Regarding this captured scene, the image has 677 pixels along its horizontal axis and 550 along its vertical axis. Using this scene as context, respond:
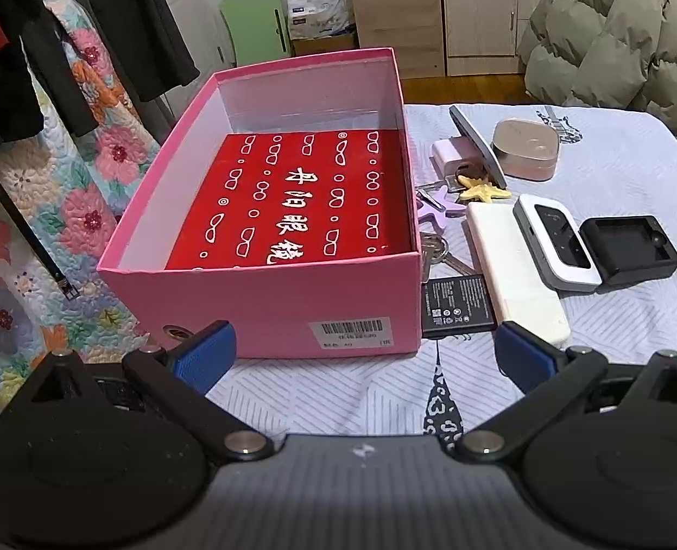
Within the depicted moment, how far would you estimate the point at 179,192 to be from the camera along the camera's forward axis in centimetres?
33.7

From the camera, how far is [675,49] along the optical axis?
1.835ft

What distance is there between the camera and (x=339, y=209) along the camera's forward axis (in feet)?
1.157

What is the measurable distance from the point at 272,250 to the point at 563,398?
277 millimetres

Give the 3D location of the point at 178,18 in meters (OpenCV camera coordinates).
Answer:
(-0.825, -1.249, 1.623)

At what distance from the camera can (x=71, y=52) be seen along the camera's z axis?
0.719 meters

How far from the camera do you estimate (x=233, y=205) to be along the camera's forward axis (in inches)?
14.14

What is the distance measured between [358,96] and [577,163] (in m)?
0.253

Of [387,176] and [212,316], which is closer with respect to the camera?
[212,316]

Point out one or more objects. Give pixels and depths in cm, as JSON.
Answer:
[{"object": "black charger cradle", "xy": [628, 251], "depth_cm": 27.3}, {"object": "open pink box", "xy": [270, 313], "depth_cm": 24.1}, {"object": "white pocket router", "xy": [555, 248], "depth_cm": 28.1}, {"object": "black battery", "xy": [457, 308], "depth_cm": 29.0}, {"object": "long white bar", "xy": [517, 270], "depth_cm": 28.5}]

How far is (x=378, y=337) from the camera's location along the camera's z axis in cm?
25.9

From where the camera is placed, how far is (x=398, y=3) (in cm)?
164.6

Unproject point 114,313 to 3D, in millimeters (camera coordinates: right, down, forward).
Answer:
(-523, 99, 848)

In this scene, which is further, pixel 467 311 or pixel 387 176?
pixel 387 176

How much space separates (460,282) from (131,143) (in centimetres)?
94.3

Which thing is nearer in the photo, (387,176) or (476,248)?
(476,248)

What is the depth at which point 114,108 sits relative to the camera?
839 mm

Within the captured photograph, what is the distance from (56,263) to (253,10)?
1962 mm
